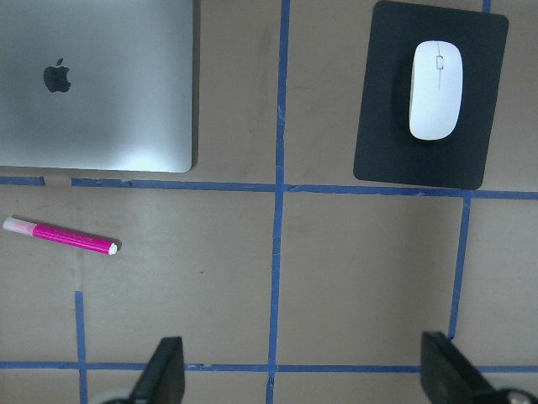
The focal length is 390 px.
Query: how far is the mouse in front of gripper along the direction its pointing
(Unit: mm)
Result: 305
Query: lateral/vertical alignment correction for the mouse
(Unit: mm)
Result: right 177, up 178
